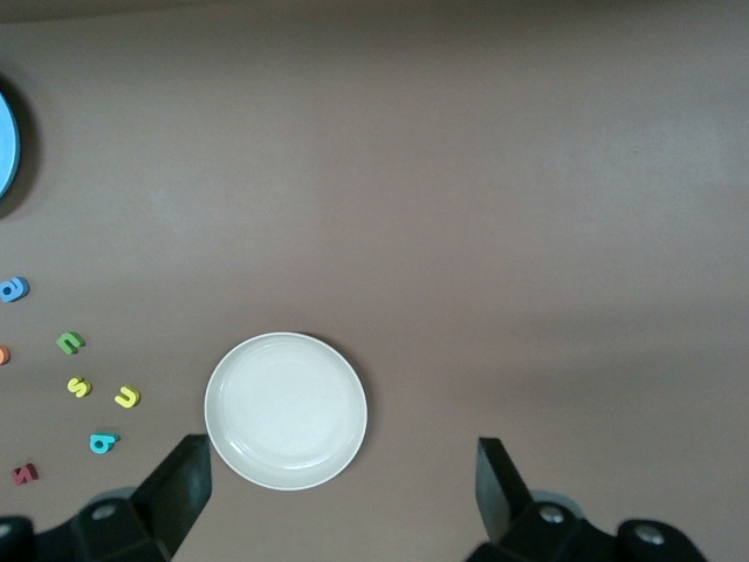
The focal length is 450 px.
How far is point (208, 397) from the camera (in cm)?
54.6
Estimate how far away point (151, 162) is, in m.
0.545
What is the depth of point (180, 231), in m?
0.553
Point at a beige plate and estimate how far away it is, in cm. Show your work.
Pixel: (286, 410)
Edge pixels: (204, 411), (368, 411)
Span in the image = 368 - 204 = 164 px
Physical span ≈ 20.0 cm
Depth = focal length * physical span / span in the image = 450 * 20.0 / 164 = 54.9 cm
